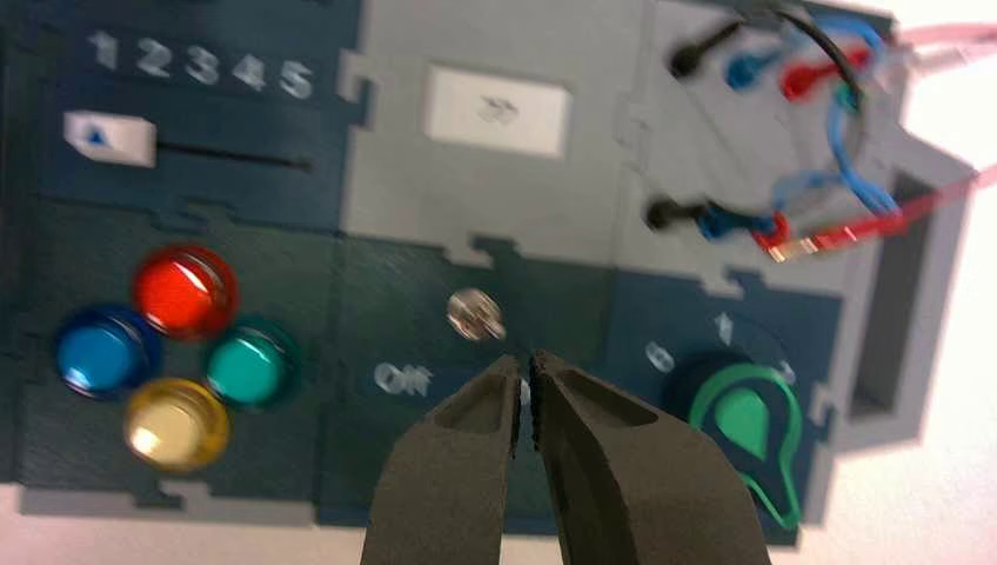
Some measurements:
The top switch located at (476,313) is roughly two centimetres across.
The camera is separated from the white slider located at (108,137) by fifteen centimetres.
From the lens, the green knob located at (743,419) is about eighteen centimetres away.
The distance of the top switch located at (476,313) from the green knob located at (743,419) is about ten centimetres.
